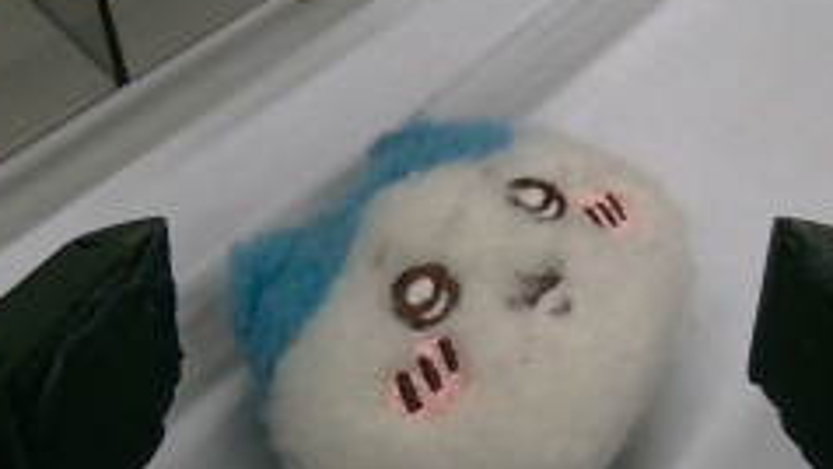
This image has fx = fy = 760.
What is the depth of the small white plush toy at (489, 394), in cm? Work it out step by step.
True size ≈ 4.8 cm
Opposite edges: (260, 403), (648, 388)
Size in pixels = √((648 - 260)² + (403 - 388)²) = 388 px
Depth = focal length · true size / size in pixels = 760 · 4.8 / 388 = 9.4 cm
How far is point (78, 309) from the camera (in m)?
0.07
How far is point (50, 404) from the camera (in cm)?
6.6
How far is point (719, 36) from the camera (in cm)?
16.5
